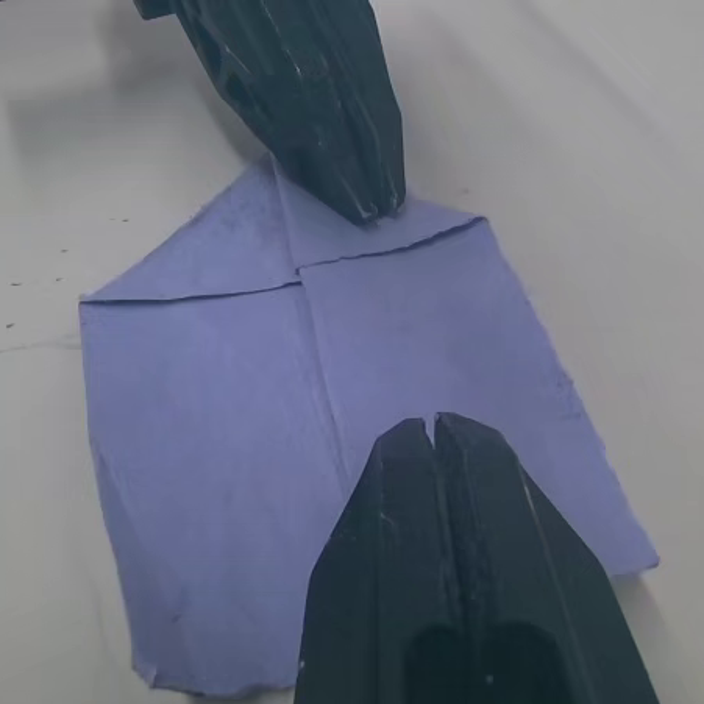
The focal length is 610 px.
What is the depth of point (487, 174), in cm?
14.9
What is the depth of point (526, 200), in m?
0.146
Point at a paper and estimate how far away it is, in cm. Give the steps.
Pixel: (253, 355)
Endpoints: (98, 482), (545, 335)
Size in the image = √((545 - 98)² + (482 - 335)²) = 471 px
True size ≈ 8.4 cm
Distance = focal length × true size / size in the image = 610 × 8.4 / 471 = 10.9 cm
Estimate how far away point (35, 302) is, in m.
0.115
